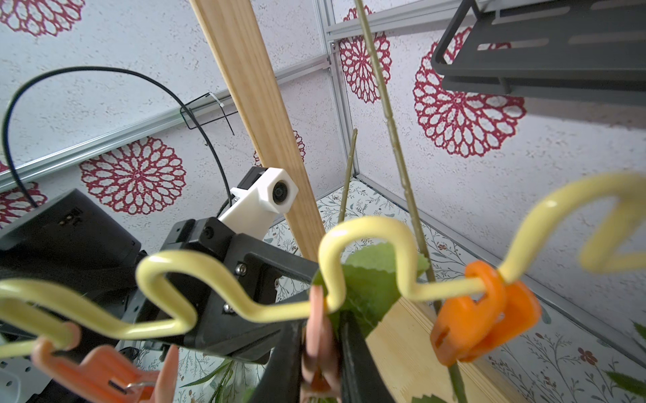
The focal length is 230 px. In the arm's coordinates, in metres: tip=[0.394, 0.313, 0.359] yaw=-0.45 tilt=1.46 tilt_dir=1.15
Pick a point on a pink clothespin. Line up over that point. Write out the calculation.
Pink clothespin: at (314, 344)
Going straight down, the gripper lands at: (321, 325)
Error right in the picture ≈ 0.000 m
Error up in the picture ≈ -0.012 m
Picture right, in the arm's axes = (cos(yaw), sin(yaw)) = (cos(-0.45), sin(-0.45)) = (0.900, -0.435)
Picture up, in the arm's axes = (-sin(yaw), cos(yaw)) = (0.435, 0.900)
Move = error right × picture right + error up × picture up = 0.000 × (0.900, -0.435) + (-0.012) × (0.435, 0.900) = (-0.005, -0.011) m
Goal = tip + move = (0.394, 0.313) + (-0.005, -0.011) = (0.389, 0.302) m
Distance to move = √((-0.005)² + (-0.011)²) = 0.012 m
Lined up before moving (within 0.02 m)? 0.012 < 0.02, so yes
